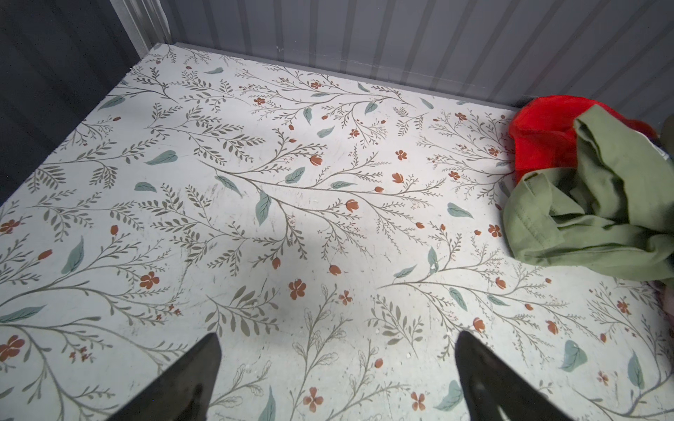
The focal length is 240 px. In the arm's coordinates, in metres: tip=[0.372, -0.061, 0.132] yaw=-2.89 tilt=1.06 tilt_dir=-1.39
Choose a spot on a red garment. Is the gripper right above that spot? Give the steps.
Red garment: pixel (555, 146)
Spot straight below the gripper: (317, 364)
Offset right in the image ≈ 0.312 m
Offset up in the image ≈ 0.231 m
Image right, in the arm's axes = (cos(yaw), sin(yaw)) = (cos(-2.89), sin(-2.89)) = (-0.969, -0.249)
Image up, in the arm's axes = (-sin(yaw), cos(yaw)) = (0.249, -0.969)
Move = offset right * image right + offset up * image up = 0.312 * (-0.969, -0.249) + 0.231 * (0.249, -0.969) = (-0.245, -0.302) m
Goal = tip + move = (0.372, -0.061) + (-0.245, -0.302) = (0.127, -0.363) m
Distance to move = sqrt((-0.245)^2 + (-0.302)^2) = 0.389 m
Lined up (within 0.02 m)? 0.389 >= 0.02, so no
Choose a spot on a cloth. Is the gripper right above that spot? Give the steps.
Cloth: pixel (593, 216)
Spot straight below the gripper: (317, 364)
Offset right in the image ≈ 0.287 m
Offset up in the image ≈ 0.121 m
Image right, in the arm's axes = (cos(yaw), sin(yaw)) = (cos(-2.89), sin(-2.89)) = (-0.969, -0.249)
Image up, in the arm's axes = (-sin(yaw), cos(yaw)) = (0.249, -0.969)
Move = offset right * image right + offset up * image up = 0.287 * (-0.969, -0.249) + 0.121 * (0.249, -0.969) = (-0.248, -0.189) m
Goal = tip + move = (0.372, -0.061) + (-0.248, -0.189) = (0.124, -0.250) m
Distance to move = sqrt((-0.248)^2 + (-0.189)^2) = 0.312 m
Lined up (within 0.02 m)? 0.312 >= 0.02, so no
